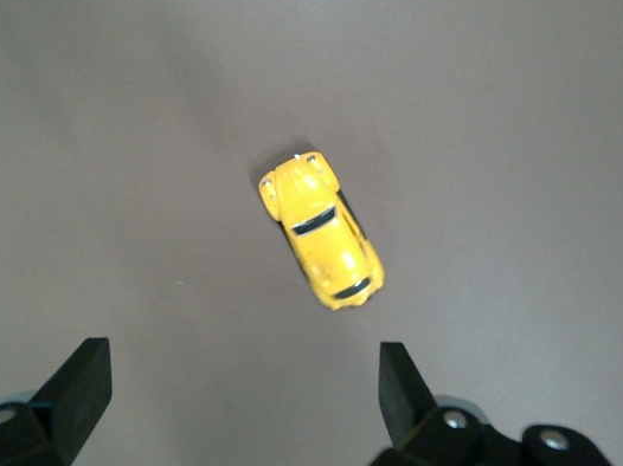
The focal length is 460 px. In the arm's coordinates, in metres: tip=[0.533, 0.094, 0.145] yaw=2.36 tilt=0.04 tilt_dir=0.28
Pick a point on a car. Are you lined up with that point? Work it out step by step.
Car: at (321, 227)
Where the gripper would land: (264, 238)
Gap right in the picture ≈ 0.035 m
Gap up in the picture ≈ 0.017 m
Picture right, in the arm's axes = (cos(yaw), sin(yaw)) = (cos(2.36), sin(2.36)) = (-0.710, 0.704)
Picture up, in the arm's axes = (-sin(yaw), cos(yaw)) = (-0.704, -0.710)
Move = gap right × picture right + gap up × picture up = 0.035 × (-0.710, 0.704) + 0.017 × (-0.704, -0.710) = (-0.037, 0.013) m
Goal = tip + move = (0.533, 0.094) + (-0.037, 0.013) = (0.496, 0.107) m
Distance to move = √((-0.037)² + 0.013²) = 0.039 m
Lined up (within 0.02 m)? 0.039 ≥ 0.02, so no
